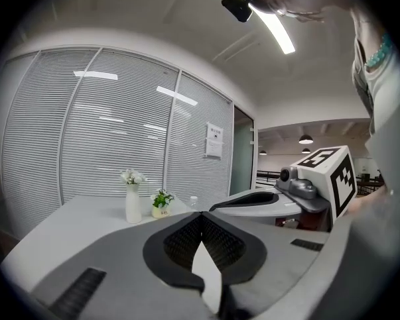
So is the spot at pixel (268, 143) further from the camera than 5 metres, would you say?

no

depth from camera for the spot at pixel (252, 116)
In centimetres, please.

approximately 232.7 centimetres

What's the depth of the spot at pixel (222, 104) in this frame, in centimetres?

approximately 167.3 centimetres

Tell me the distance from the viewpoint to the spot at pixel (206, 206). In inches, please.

approximately 56.4 inches

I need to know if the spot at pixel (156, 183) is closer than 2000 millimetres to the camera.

yes

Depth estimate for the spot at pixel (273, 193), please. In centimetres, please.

approximately 12.6 centimetres

